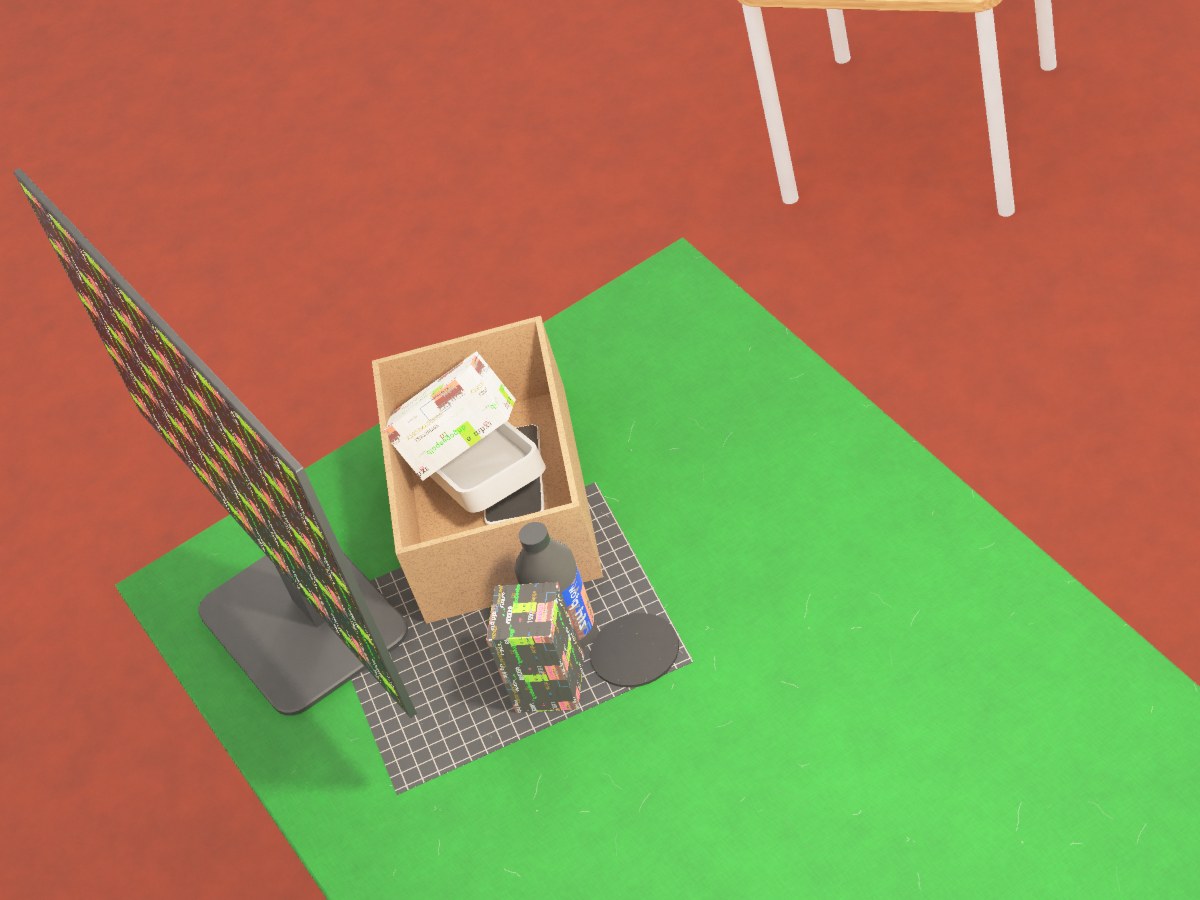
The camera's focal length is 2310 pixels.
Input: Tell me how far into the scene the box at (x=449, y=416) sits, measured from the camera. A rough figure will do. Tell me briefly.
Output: It's roughly 2.5 m from the lens.
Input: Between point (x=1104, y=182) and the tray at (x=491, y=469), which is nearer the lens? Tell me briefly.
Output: the tray at (x=491, y=469)
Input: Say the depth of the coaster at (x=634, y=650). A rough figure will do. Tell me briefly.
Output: Depth: 2.4 m.
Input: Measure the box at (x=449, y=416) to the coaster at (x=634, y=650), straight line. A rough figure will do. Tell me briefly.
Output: ~0.3 m
